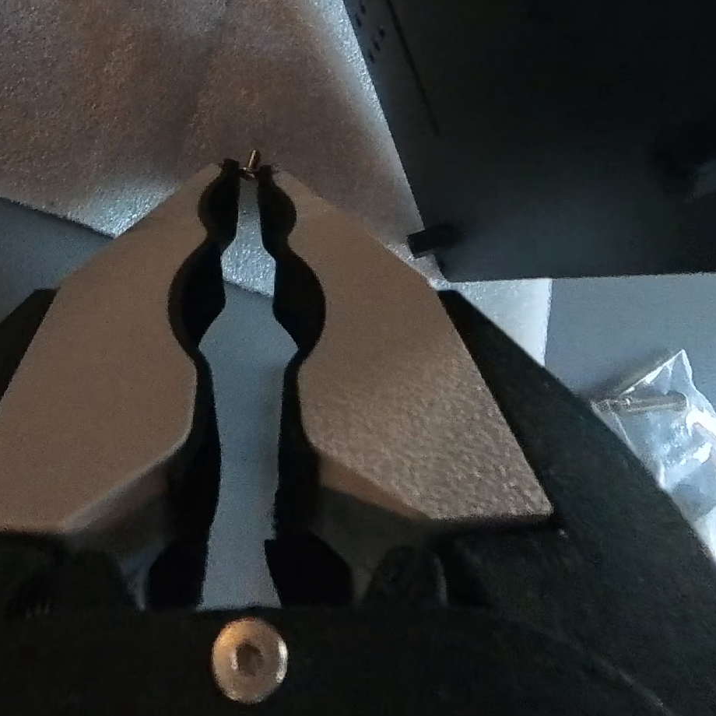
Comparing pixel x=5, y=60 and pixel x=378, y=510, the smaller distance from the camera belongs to pixel x=378, y=510.
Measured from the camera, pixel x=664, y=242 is 7.4 centimetres away.
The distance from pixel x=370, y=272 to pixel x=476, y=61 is 3.8 centimetres.
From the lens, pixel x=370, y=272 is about 10.0 centimetres away.
